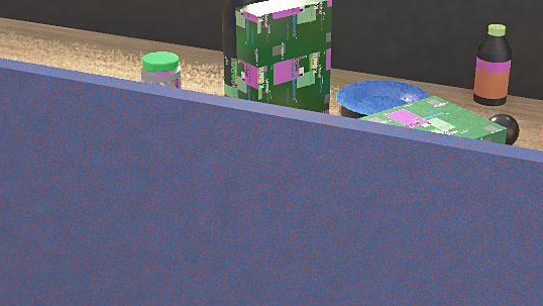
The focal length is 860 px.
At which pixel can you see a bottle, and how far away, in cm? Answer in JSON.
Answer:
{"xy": [493, 68], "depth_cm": 153.7}

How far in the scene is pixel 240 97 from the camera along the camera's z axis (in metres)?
1.457

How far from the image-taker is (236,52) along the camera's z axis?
1468mm

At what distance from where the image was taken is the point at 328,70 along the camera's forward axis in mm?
1488

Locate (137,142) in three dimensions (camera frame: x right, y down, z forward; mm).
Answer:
(-118, -9, 767)

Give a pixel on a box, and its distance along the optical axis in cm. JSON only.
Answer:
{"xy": [286, 52], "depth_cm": 141.5}

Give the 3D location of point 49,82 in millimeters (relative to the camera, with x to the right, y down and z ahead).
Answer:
(-198, -63, 781)

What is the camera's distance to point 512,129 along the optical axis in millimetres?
1379

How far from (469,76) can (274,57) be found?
19.67 inches

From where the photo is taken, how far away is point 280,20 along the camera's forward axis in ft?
4.539

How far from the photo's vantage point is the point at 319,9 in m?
1.426

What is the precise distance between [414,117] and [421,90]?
9.00 inches

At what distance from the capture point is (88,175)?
2.651ft

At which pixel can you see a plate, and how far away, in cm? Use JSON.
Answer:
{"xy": [378, 96], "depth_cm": 160.5}

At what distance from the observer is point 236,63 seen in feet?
4.847
